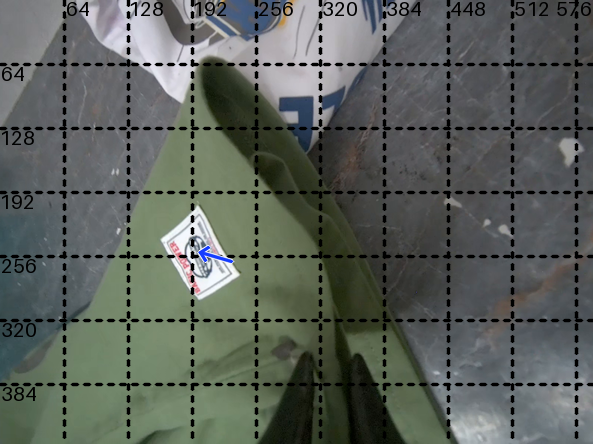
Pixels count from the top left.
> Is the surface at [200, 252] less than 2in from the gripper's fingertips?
nope
